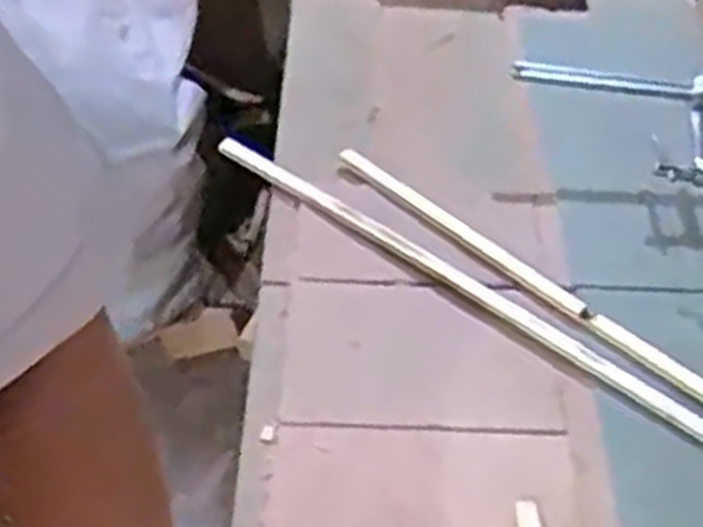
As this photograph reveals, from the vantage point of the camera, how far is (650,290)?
0.815m

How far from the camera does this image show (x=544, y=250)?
2.822 feet

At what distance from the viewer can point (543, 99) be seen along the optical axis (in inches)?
38.38

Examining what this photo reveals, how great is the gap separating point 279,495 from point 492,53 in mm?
583

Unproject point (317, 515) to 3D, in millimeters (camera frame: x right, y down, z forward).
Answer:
(-23, 169, 670)

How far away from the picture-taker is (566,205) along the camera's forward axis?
0.903m

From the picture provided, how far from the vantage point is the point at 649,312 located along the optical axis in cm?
80.0

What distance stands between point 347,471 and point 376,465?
21 mm

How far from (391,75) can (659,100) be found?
304 mm

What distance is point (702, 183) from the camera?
869mm

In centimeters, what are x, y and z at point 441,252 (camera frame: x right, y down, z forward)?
(7.6, -0.9, 85.2)

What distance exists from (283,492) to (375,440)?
74 millimetres

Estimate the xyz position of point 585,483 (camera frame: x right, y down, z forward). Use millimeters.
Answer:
(159, 149, 663)

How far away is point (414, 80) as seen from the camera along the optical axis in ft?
3.512

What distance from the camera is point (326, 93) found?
43.53 inches

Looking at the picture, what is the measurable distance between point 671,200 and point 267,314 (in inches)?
14.56

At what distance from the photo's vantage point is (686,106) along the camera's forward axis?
888 millimetres
